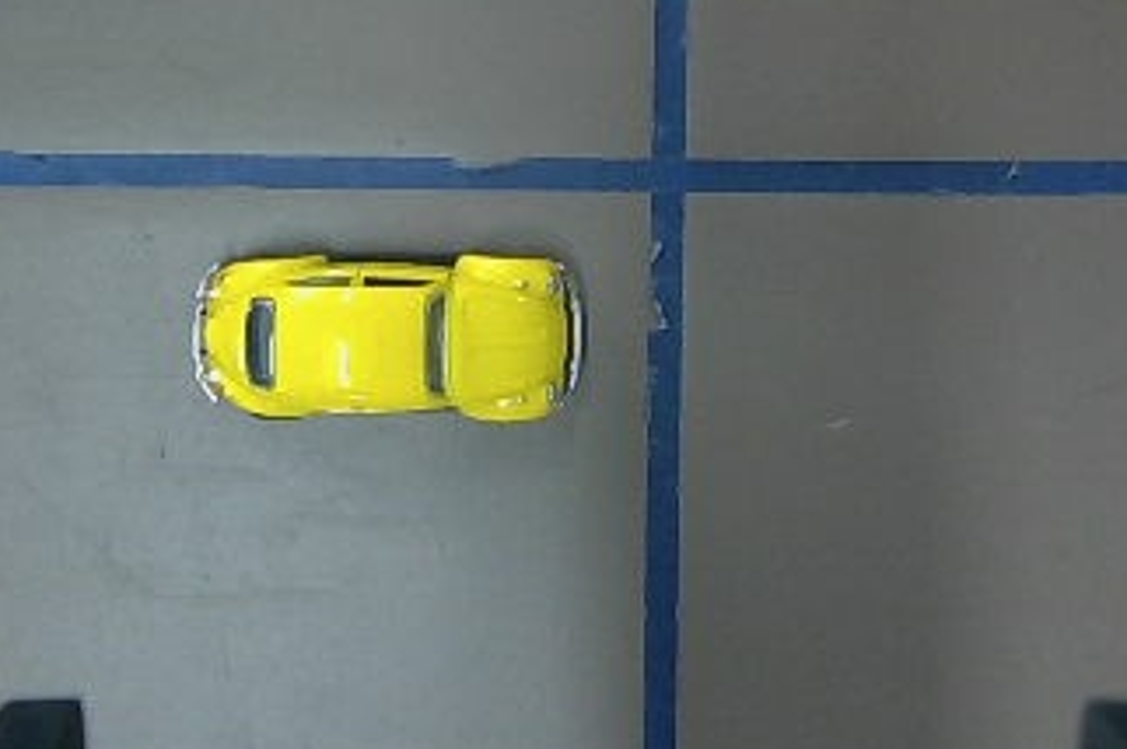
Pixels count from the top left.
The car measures 4.5 cm across.
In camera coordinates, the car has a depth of 45.6 cm.
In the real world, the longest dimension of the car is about 11.5 cm.
